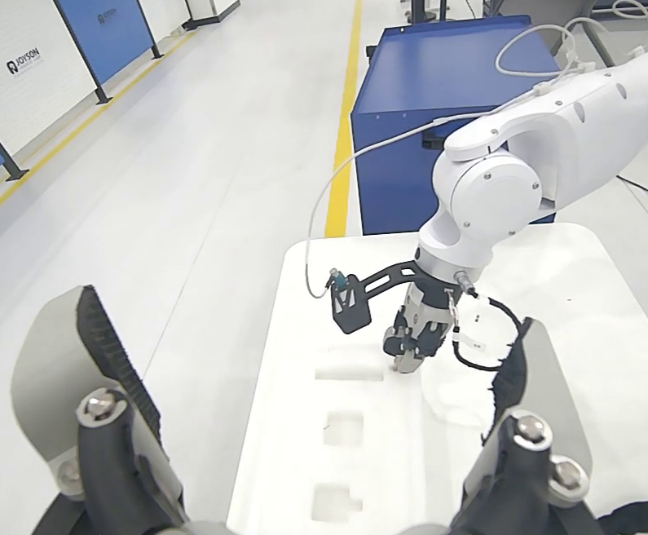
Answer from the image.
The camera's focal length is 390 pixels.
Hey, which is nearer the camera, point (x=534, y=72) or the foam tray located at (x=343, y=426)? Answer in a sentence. Of point (x=534, y=72) and the foam tray located at (x=343, y=426), the shallower in depth is the foam tray located at (x=343, y=426).
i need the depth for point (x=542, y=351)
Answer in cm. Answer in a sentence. Point (x=542, y=351) sits 10.2cm from the camera.
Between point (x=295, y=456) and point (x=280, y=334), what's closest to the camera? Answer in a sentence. When point (x=295, y=456) and point (x=280, y=334) are compared by distance to the camera, the closer is point (x=295, y=456).
